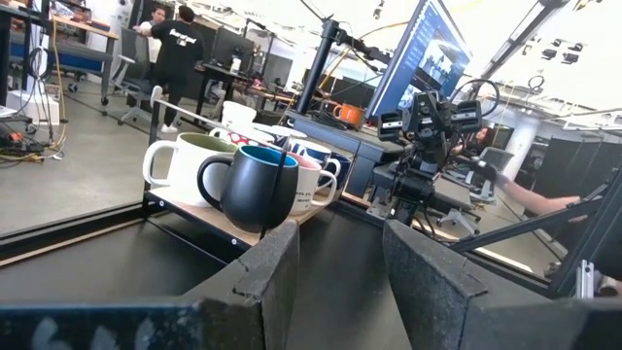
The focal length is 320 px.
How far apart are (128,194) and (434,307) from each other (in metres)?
2.50

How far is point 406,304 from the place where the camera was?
86 millimetres

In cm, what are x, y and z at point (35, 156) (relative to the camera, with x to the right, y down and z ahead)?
(-203.8, -16.2, 227.8)

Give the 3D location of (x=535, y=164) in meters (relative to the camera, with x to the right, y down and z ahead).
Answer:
(3.048, -0.184, 4.274)

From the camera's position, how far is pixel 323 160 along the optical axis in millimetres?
618

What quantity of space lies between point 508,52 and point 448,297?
4587mm

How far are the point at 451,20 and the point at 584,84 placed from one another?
13.562ft

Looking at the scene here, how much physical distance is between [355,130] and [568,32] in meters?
4.30

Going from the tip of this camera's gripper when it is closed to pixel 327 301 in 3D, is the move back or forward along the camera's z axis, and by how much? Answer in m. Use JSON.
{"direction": "forward", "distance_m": 0.305}

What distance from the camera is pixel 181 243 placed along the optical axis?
438mm

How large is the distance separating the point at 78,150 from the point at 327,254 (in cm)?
295.0

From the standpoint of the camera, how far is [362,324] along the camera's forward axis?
393mm

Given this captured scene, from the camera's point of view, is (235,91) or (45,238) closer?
(45,238)

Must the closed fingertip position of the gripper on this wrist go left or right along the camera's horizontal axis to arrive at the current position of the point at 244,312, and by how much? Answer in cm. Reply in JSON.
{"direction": "left", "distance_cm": 2.1}

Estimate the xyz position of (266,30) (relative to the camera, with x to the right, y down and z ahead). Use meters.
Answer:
(-0.690, -2.169, 4.607)

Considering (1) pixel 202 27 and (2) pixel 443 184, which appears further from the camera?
(1) pixel 202 27

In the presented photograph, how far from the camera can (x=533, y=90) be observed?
166.11 inches

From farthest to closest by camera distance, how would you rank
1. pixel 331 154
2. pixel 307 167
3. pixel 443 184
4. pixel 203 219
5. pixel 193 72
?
pixel 193 72 > pixel 443 184 > pixel 331 154 > pixel 307 167 > pixel 203 219

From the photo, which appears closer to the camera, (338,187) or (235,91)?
(338,187)

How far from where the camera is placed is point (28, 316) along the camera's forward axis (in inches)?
1.41

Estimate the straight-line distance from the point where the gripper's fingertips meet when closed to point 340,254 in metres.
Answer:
0.46

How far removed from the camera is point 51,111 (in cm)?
277.8

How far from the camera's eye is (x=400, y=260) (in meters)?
0.09

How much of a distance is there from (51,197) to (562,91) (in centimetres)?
547.2

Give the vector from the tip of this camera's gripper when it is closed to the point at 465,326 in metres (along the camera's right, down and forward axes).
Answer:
(0.019, 0.009, -0.051)

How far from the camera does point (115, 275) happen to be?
342 millimetres

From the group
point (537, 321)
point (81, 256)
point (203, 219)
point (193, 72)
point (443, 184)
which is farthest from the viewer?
point (193, 72)
